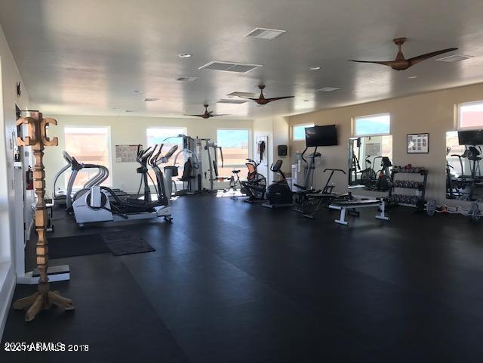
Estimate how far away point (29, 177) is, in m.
5.422
